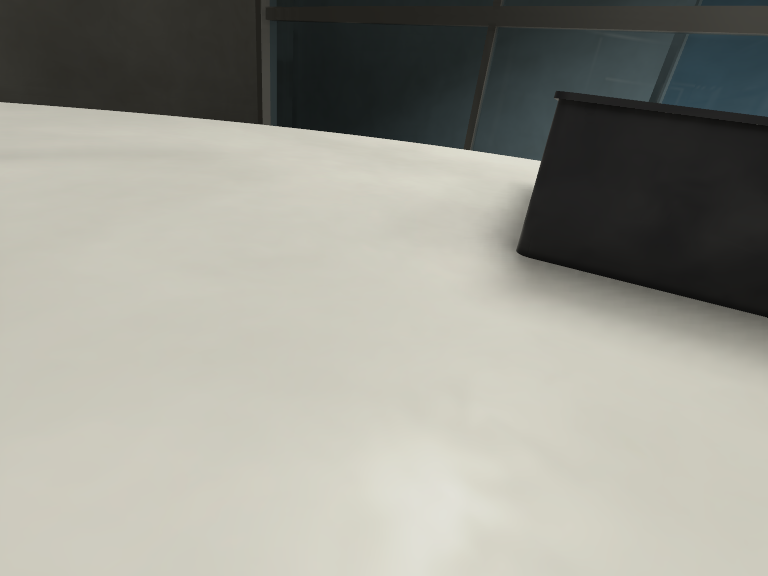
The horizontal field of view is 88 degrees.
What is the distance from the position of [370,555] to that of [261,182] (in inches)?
13.54

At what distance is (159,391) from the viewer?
0.129 meters

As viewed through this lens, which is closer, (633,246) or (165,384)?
(165,384)

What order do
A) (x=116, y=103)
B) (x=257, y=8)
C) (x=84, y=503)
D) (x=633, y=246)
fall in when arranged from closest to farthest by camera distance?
(x=84, y=503) → (x=633, y=246) → (x=257, y=8) → (x=116, y=103)

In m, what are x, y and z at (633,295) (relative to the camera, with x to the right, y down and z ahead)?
(0.153, 0.005, 0.245)

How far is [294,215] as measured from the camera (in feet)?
0.988

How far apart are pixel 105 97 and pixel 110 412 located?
6.162m

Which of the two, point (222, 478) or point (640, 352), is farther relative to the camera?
point (640, 352)

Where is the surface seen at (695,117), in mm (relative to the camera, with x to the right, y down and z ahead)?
(169, -93, 217)

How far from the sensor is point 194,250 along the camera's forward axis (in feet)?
0.741

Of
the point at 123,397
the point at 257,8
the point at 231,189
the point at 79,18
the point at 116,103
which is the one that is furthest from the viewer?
the point at 116,103

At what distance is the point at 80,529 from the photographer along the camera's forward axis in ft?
0.294

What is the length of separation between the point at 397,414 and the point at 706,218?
22.4 cm

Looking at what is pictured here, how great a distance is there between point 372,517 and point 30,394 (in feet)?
0.361

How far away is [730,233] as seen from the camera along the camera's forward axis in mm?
230

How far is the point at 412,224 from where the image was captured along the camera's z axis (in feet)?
1.039

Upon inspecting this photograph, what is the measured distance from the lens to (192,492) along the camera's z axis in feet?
0.329

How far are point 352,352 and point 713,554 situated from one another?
0.396 ft

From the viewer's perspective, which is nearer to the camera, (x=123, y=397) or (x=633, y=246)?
(x=123, y=397)

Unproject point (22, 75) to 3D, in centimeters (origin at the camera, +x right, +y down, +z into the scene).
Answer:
(-381.0, -224.0, 419.9)

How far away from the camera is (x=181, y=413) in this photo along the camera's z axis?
12.2 centimetres

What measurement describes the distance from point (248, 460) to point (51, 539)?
0.043 meters

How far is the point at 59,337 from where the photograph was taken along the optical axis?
146mm
